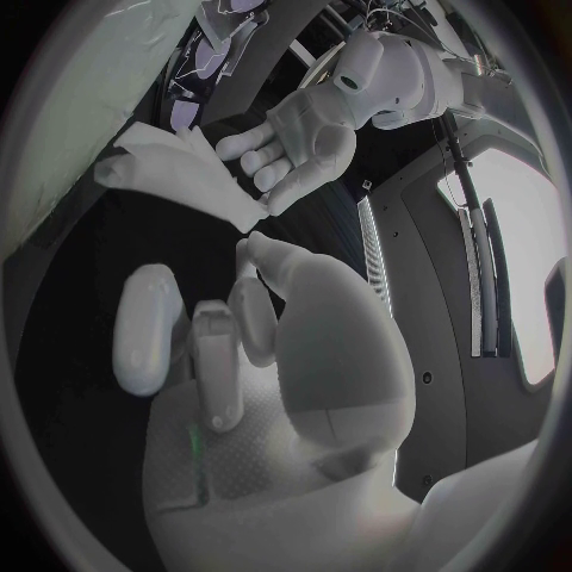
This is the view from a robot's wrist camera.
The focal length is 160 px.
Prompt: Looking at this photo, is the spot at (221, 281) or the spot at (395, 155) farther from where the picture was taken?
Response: It's the spot at (395, 155).

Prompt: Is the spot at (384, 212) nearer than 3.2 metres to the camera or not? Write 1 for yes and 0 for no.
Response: 1

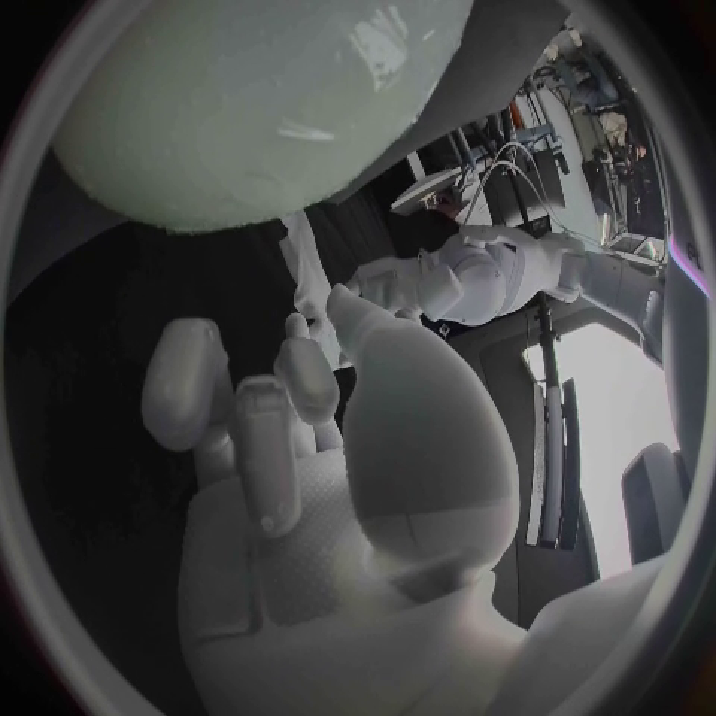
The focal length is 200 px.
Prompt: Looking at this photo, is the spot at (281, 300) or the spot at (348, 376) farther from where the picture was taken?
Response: It's the spot at (348, 376).

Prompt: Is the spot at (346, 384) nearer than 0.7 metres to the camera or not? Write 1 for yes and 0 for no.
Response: 0

